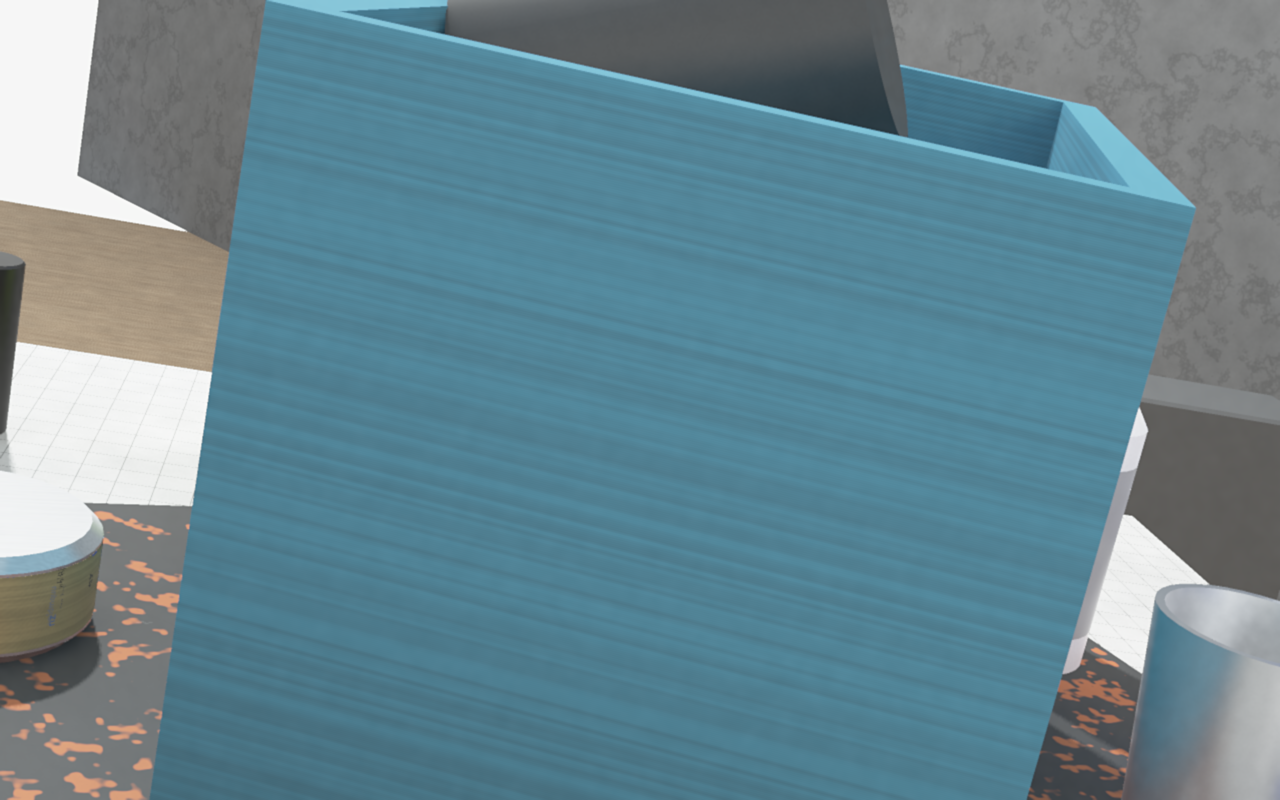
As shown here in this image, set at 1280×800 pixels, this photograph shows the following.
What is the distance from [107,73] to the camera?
5211 millimetres

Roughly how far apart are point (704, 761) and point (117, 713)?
208mm

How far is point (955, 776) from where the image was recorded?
0.399 meters

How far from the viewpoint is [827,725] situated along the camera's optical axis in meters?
0.402

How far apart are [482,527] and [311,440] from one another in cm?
4.4

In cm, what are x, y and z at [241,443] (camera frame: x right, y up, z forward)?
(-9.1, -1.0, 41.1)

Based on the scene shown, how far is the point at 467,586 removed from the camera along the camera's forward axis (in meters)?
0.409

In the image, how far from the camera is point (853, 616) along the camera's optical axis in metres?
0.395

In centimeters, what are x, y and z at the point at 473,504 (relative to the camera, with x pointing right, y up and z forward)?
(-3.7, -2.4, 40.5)

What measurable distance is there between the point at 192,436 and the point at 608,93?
45.7 cm

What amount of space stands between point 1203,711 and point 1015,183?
0.750 ft

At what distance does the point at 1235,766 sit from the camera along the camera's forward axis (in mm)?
528

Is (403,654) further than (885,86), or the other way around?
(885,86)

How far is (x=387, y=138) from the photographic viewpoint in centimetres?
38.9

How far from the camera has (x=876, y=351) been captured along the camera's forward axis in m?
0.381

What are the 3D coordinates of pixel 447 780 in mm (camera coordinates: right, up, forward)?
(-45, -89, 421)

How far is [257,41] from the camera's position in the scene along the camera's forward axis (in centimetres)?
467.2

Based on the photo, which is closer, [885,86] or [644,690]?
[644,690]

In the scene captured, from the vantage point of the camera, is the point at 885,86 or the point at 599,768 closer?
the point at 599,768

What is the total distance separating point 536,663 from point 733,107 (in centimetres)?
13.4

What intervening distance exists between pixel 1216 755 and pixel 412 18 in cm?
31.3
